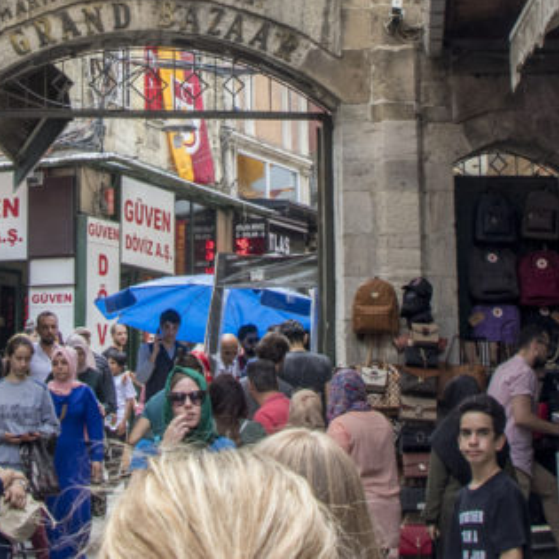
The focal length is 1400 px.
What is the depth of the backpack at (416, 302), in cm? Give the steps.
Opposite edges: (417, 276), (417, 323)
True size ≈ 38.3 cm
Apparent size = 323 − 276 = 47 px
Distance from the camera = focal length × true size / apparent size = 1400 × 38.3 / 47 = 1140.9 cm
